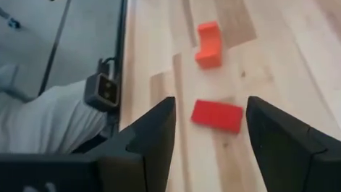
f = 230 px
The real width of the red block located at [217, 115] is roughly 1.3 in.
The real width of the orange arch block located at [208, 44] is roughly 1.3 in.
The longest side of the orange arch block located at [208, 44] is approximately 2.7 in.
